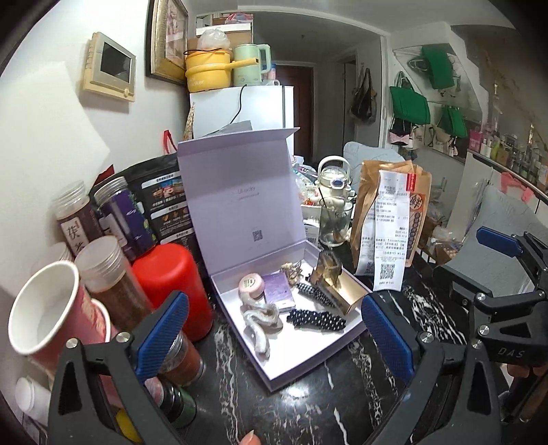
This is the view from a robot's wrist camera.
Prompt: please estimate depth for point 192,315
(in centimeters)
Response: 28.2 centimeters

Prompt: Could you check which is nearer to the camera, point 277,411 or point 393,249?
Response: point 277,411

Prompt: Along the viewing direction, how far away is point 348,101? (in centimeters)
Response: 247.3 centimeters

Prompt: depth from camera for point 239,189
(in centimeters)
Response: 37.8 centimeters

Prompt: Point 161,385 is how far from the camera? (in centimeters)
Response: 17.1 centimeters

